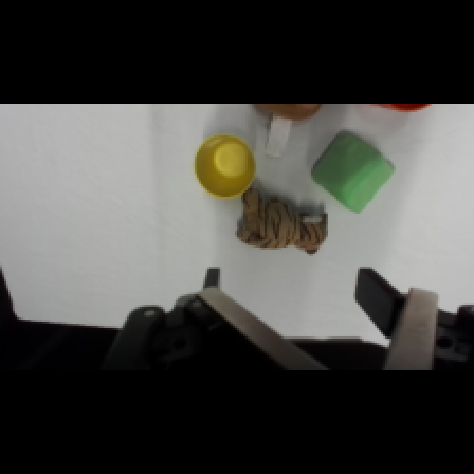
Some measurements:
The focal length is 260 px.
As the camera sees it, on which side, right or left, is the yellow cup free to be touched without a sideways swipe also catching the green block near (352, 170)? Return JSON.
=> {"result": "left"}
Would denying that the green block near (352, 170) is to the right of the yellow cup be a mistake? Return JSON.
=> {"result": "yes"}
